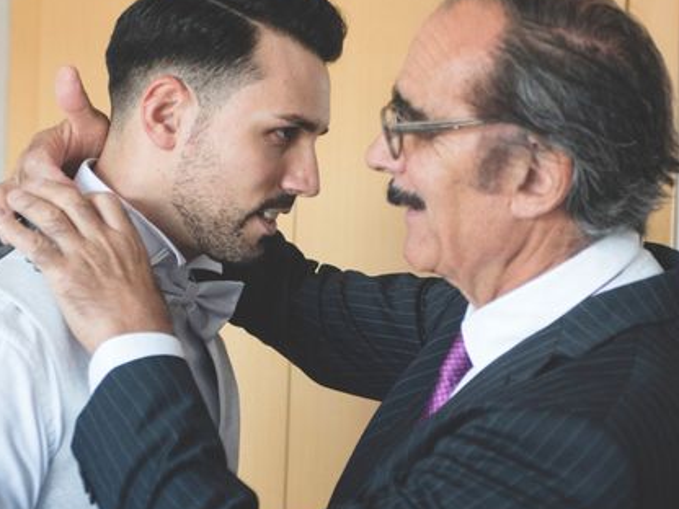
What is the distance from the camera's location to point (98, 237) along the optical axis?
1135mm

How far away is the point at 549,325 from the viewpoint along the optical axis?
1123 millimetres

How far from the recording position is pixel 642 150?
1149mm

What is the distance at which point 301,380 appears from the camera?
223 centimetres

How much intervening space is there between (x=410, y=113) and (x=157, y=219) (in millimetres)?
317

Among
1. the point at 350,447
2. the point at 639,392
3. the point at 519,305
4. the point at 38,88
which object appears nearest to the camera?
the point at 639,392

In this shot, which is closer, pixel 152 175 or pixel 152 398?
pixel 152 398

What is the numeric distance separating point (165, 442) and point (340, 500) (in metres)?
0.30

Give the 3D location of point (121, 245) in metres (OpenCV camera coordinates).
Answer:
(-0.21, -0.01, 1.15)

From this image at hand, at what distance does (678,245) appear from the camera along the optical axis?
166 centimetres

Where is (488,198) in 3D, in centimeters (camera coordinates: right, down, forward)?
(15, -6, 119)

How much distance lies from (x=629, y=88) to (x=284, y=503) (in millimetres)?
1375

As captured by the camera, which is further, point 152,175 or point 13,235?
point 152,175

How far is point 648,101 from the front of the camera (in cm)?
113

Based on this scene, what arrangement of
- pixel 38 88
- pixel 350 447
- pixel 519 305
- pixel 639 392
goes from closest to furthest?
pixel 639 392
pixel 519 305
pixel 350 447
pixel 38 88

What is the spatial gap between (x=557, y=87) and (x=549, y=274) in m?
0.20

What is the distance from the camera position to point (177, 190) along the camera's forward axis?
131 cm

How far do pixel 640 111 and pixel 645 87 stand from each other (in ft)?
0.08

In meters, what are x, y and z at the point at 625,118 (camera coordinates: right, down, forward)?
(0.28, -0.13, 1.12)

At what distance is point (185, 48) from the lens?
1.32 metres

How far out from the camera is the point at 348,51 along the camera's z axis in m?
2.11

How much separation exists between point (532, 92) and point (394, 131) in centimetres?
17

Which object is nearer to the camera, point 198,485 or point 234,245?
point 198,485
